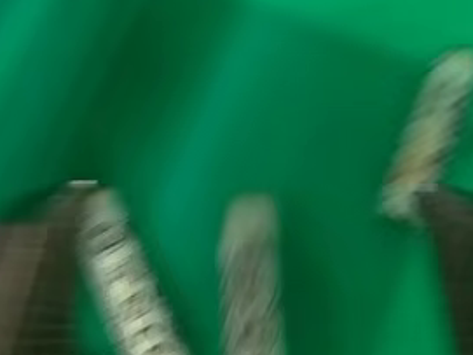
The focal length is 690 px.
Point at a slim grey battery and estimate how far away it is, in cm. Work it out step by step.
Location: (133, 308)
Edges: (100, 301), (154, 277)
Span in pixels = √((154 - 100)² + (301 - 277)²) = 59 px
Actual span ≈ 1.5 cm
Depth = focal length × actual span / span in pixels = 690 × 1.5 / 59 = 17.5 cm
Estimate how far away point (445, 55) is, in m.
0.188
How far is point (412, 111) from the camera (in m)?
0.191
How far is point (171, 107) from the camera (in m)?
0.194
